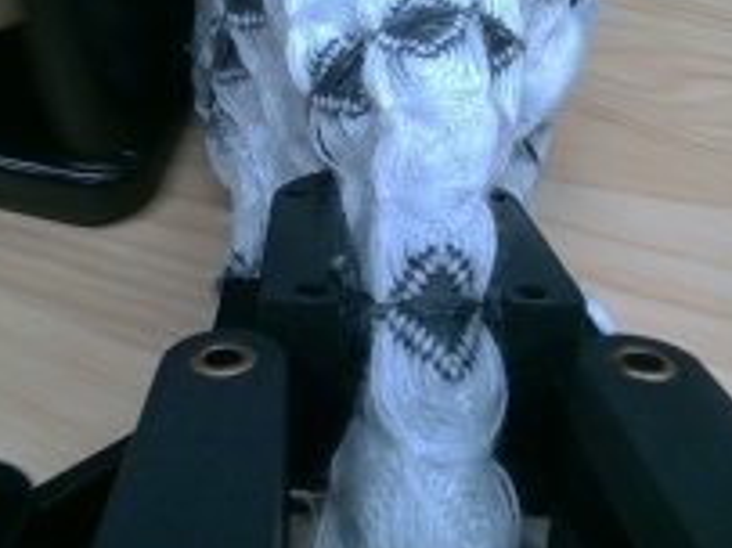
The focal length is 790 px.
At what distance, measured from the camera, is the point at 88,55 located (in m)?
0.12

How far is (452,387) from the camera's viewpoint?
7.6 cm

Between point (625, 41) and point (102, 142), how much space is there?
0.408 feet

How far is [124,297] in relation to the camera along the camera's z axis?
133mm

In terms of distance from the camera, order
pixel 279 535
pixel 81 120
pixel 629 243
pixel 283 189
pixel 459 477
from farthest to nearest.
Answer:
pixel 629 243, pixel 81 120, pixel 283 189, pixel 459 477, pixel 279 535

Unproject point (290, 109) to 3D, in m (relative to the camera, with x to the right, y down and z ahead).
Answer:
(-0.010, -0.021, 0.097)

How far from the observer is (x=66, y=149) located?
134 millimetres

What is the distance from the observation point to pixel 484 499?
0.245 feet

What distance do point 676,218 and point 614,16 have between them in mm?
62

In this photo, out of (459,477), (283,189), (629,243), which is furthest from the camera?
(629,243)

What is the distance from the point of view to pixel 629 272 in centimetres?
14.9

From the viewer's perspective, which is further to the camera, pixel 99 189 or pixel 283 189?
pixel 99 189

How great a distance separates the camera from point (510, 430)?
8.3 centimetres

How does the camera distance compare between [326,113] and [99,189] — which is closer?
[326,113]

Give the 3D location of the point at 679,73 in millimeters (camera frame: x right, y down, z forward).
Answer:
(72, -46, 182)

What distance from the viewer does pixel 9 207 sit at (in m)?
0.14

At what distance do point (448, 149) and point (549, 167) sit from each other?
84 millimetres

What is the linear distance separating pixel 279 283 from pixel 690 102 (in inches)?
5.20

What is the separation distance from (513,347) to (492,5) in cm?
3.8

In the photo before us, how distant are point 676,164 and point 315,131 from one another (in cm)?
10.4

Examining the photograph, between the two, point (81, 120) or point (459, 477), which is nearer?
point (459, 477)

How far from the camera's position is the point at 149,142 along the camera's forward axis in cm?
13.9

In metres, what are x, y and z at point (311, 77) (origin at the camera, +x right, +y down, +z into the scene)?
(-0.006, -0.022, 0.087)
